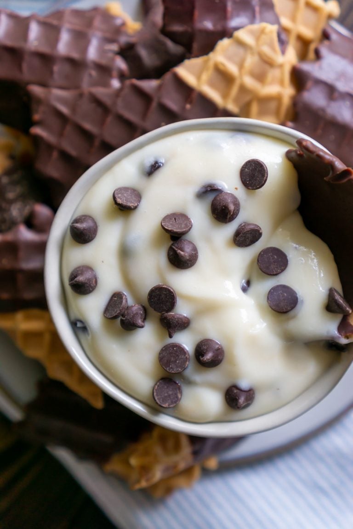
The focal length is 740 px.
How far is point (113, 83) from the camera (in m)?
0.29
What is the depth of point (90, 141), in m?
0.28
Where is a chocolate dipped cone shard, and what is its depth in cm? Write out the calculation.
Position in the image: (105, 122)
Opposite edges: (37, 144), (195, 90)
Apparent size = √((195 - 37)² + (144 - 90)²) = 167 px
Physical size ≈ 6.4 cm
Depth = focal length × physical size / apparent size = 740 × 6.4 / 167 = 28.4 cm
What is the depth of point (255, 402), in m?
0.24
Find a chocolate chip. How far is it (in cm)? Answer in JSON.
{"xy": [177, 224], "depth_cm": 22.5}
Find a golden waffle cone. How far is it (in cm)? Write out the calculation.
Position in the image: (246, 74)
Opposite edges: (177, 66), (290, 81)
Apparent size = √((290 - 177)² + (81 - 66)²) = 114 px
Physical size ≈ 4.2 cm
Depth = focal length × physical size / apparent size = 740 × 4.2 / 114 = 27.3 cm
